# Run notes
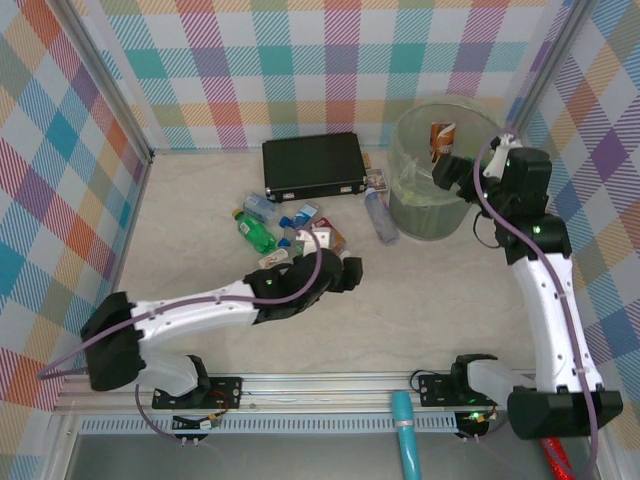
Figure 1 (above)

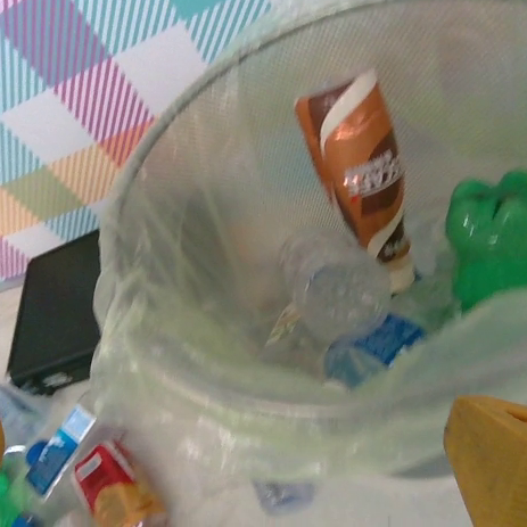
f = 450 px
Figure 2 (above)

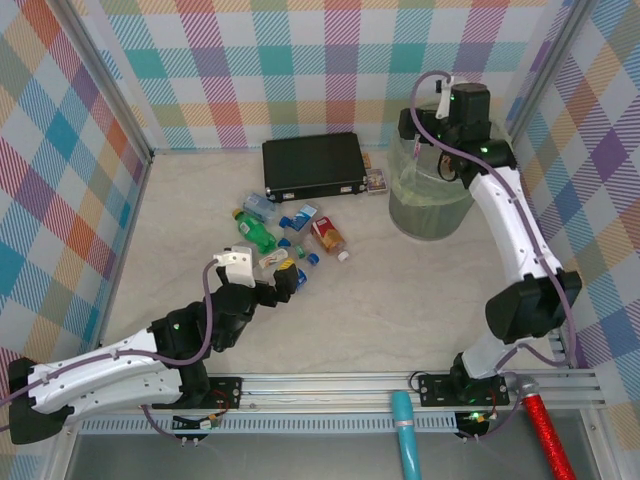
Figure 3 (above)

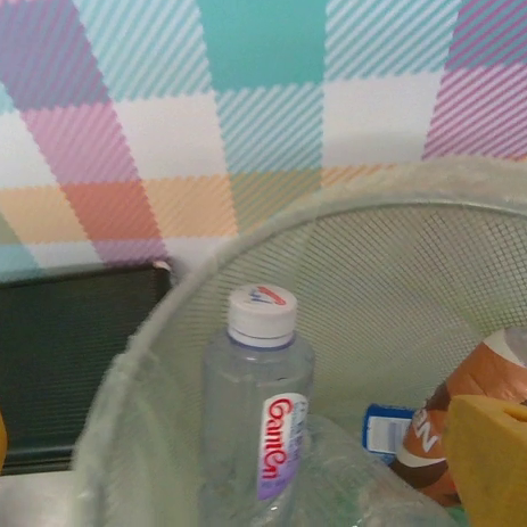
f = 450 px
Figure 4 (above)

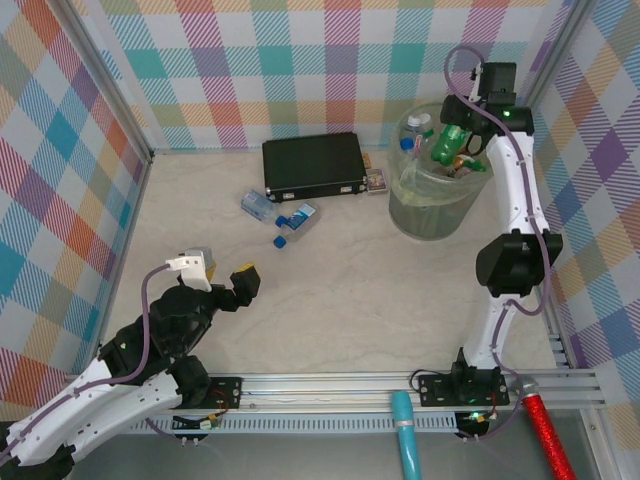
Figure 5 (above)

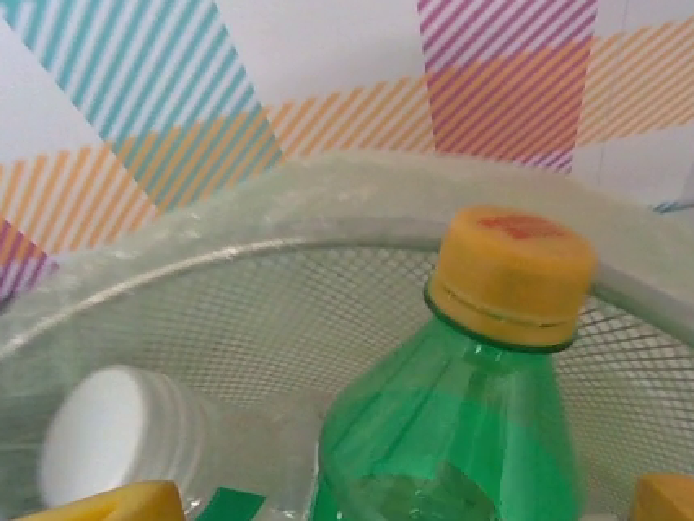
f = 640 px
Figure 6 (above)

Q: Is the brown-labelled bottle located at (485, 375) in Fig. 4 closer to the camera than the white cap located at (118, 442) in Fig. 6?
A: no
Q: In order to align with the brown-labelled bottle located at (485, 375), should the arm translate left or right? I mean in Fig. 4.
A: right
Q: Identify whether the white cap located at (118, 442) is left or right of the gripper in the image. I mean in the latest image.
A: left
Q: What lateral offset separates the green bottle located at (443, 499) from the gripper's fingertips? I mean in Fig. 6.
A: right 8 millimeters
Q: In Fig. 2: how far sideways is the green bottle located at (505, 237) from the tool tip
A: right 158 millimeters
